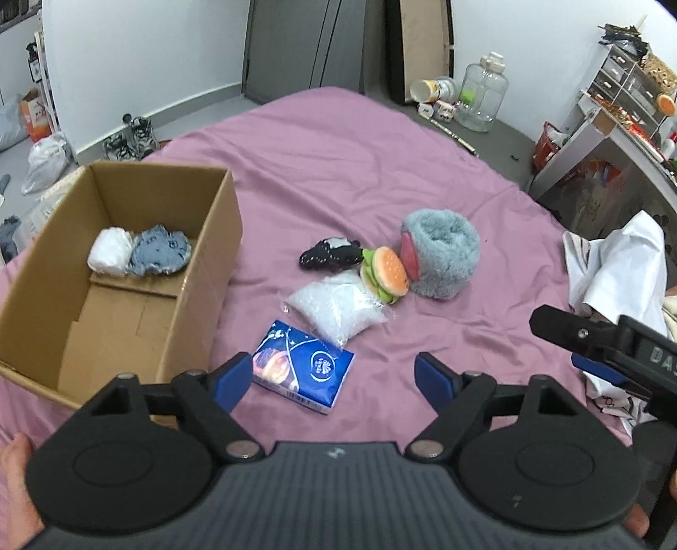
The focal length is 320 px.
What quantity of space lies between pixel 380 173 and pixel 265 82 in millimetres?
1282

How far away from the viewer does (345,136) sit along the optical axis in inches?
17.82

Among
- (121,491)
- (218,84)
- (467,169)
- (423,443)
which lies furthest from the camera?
(218,84)

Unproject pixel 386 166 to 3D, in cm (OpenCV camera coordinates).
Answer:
(7.5, -16.8, 43.2)

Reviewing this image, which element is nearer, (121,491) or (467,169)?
(121,491)

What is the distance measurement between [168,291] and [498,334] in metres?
0.324

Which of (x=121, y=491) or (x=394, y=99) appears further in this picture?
(x=394, y=99)

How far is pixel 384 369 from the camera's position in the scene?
25.7cm

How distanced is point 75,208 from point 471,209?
0.482 meters

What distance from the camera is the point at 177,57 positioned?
980 millimetres

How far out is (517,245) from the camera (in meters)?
0.393

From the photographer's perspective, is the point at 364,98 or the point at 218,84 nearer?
the point at 364,98

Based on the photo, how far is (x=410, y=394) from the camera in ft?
0.815

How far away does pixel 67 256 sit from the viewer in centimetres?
20.4

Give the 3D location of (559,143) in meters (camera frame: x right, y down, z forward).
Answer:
(0.622, -0.386, 0.647)

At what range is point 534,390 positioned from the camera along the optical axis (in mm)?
78

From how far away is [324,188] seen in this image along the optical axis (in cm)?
37.8

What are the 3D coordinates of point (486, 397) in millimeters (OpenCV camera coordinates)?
(44, 33, 80)

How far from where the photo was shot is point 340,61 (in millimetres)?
1027

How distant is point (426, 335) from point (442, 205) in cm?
21.2

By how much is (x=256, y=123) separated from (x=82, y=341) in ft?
1.268

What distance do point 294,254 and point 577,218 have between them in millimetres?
828

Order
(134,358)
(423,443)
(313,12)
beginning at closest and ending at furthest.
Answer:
(423,443) < (134,358) < (313,12)
